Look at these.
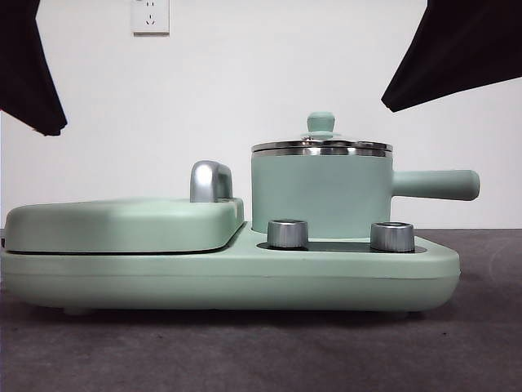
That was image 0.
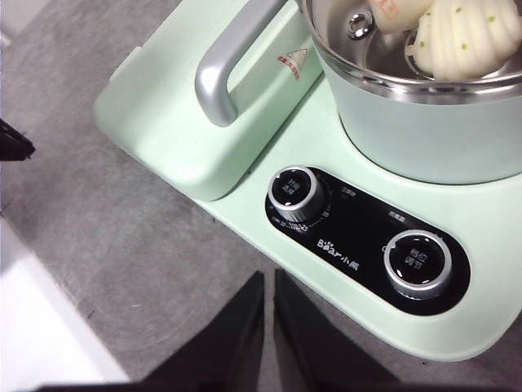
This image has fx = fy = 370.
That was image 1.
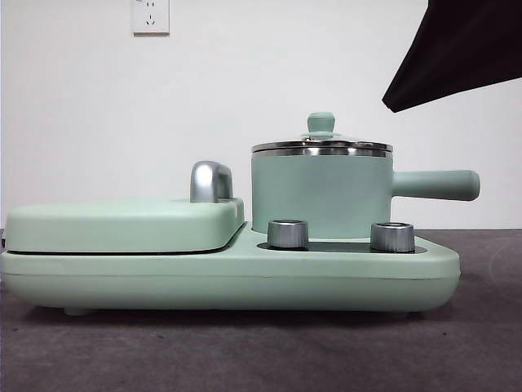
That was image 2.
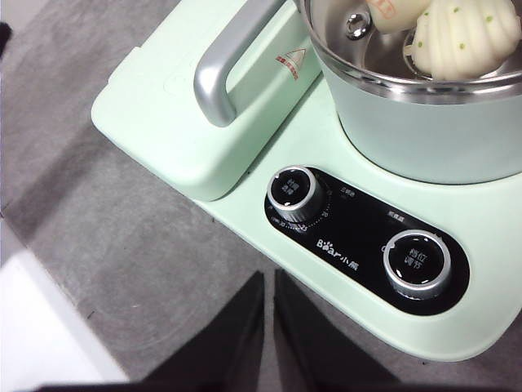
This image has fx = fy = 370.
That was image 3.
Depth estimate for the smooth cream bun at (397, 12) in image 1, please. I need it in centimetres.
The depth is 22.4 centimetres.
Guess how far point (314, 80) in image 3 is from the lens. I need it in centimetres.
Approximately 29.1 centimetres.
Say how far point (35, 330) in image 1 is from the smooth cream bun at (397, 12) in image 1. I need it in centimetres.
It's about 41.1 centimetres.
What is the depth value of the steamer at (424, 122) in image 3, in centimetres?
Depth: 17.5 centimetres.
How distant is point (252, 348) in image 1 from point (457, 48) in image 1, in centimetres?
roughly 17.9 centimetres
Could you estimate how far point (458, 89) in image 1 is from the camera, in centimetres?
Roughly 15.2 centimetres.
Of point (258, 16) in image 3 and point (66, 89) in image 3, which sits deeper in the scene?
Point (66, 89) in image 3, I'd say.
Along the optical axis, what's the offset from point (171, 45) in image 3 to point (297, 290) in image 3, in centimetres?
My estimate is -22.3 centimetres.
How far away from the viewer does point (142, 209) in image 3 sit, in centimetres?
37.8 centimetres.
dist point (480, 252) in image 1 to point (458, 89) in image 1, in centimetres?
I get 9.6 centimetres.
